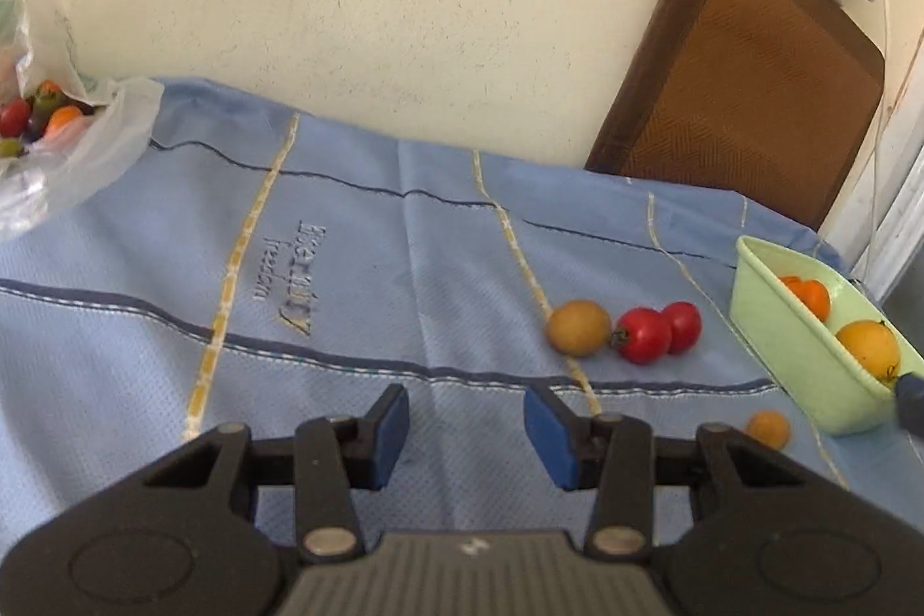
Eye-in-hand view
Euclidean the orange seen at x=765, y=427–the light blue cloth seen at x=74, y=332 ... 0.302 metres
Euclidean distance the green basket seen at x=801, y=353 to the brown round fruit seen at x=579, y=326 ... 0.158 metres
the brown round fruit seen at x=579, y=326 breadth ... 0.031 metres
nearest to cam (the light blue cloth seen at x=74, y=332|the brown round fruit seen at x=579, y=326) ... the light blue cloth
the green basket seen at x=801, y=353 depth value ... 0.249 metres
